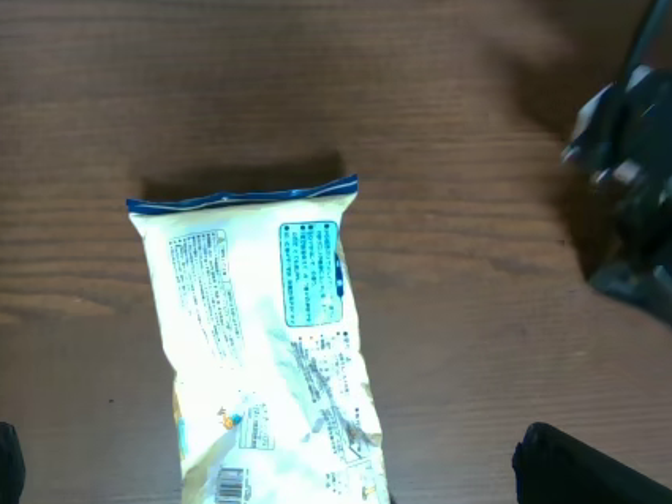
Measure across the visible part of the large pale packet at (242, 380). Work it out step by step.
Physical span ~ 10.8 cm
Edge pixels: (174, 390), (364, 364)
Span in the image = sqrt((364 - 174)**2 + (390 - 364)**2) = 192 px
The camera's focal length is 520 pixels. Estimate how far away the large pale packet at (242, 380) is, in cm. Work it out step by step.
Depth = focal length * physical span / span in the image = 520 * 10.8 / 192 = 29.2 cm
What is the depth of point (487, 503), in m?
0.309
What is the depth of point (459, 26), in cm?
34.2
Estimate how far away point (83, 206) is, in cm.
32.9
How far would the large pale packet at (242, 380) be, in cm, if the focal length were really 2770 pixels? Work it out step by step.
Depth = focal length * physical span / span in the image = 2770 * 10.8 / 192 = 155.8 cm
